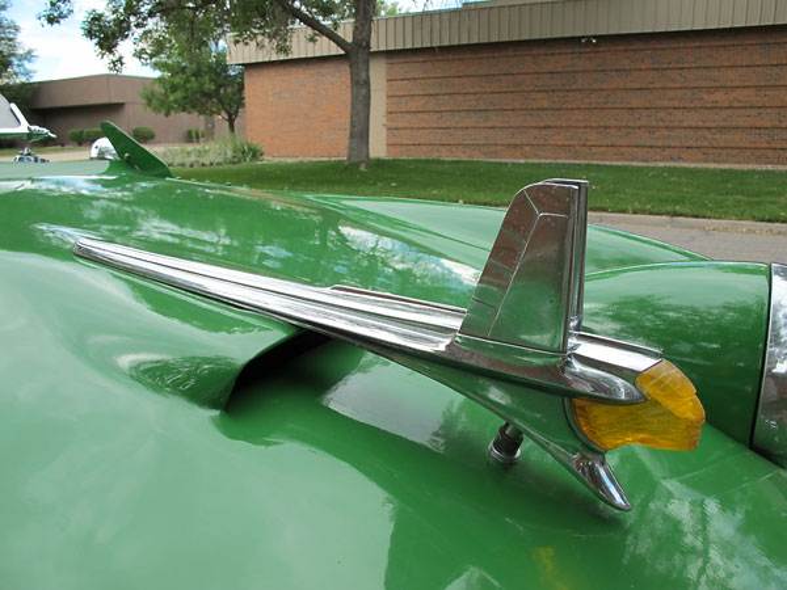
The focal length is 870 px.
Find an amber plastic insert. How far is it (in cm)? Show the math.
Position in the image: (648, 416)
Edges: (580, 426), (701, 404)
Size in pixels = sqrt((701 - 580)^2 + (426 - 404)^2) = 123 px
Physical size: about 6.5 cm
Depth = focal length * physical size / size in pixels = 870 * 6.5 / 123 = 46.0 cm
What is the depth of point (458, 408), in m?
0.535
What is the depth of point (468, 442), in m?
0.518
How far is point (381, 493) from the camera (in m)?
0.489
